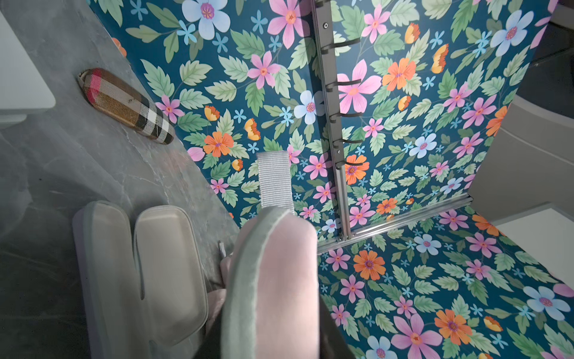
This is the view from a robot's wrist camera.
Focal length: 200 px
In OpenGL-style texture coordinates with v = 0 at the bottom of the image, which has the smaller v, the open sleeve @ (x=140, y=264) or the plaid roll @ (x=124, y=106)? the open sleeve
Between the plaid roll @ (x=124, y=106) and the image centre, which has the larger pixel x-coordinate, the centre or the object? the centre
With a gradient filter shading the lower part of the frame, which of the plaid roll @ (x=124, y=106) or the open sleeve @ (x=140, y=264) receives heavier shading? the open sleeve
